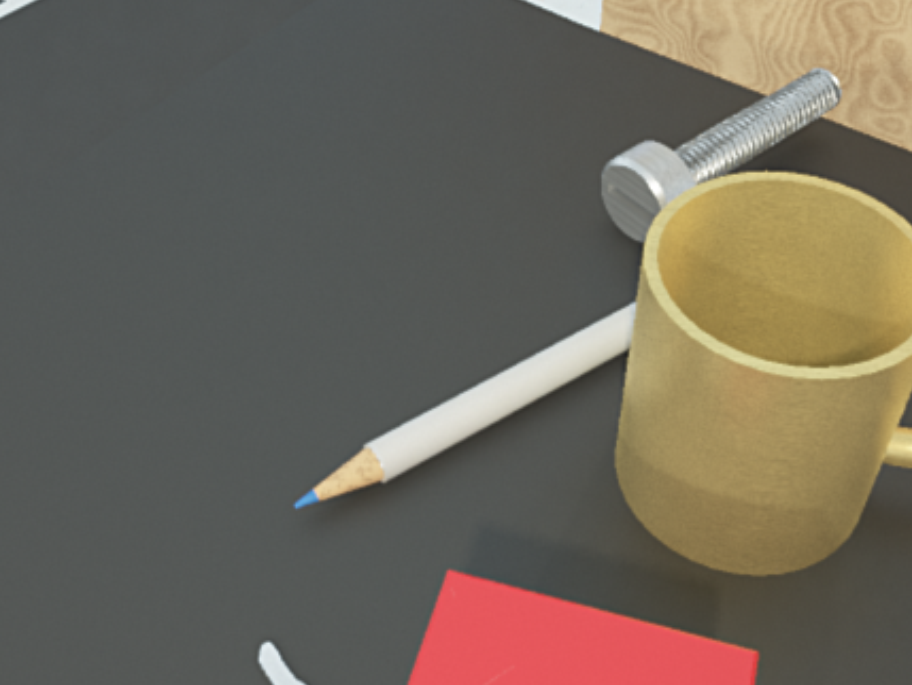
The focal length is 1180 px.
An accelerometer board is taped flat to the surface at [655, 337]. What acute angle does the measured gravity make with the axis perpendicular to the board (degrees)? 90
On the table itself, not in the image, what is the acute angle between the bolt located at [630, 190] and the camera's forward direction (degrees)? 52
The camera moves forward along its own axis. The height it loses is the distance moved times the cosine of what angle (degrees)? 42
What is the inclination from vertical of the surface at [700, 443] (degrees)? 0
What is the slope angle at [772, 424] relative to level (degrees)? 90
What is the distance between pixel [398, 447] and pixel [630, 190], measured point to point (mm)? 117
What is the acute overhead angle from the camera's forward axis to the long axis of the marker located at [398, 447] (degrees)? 57
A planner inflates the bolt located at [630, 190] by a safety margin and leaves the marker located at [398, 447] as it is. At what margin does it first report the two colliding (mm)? 19
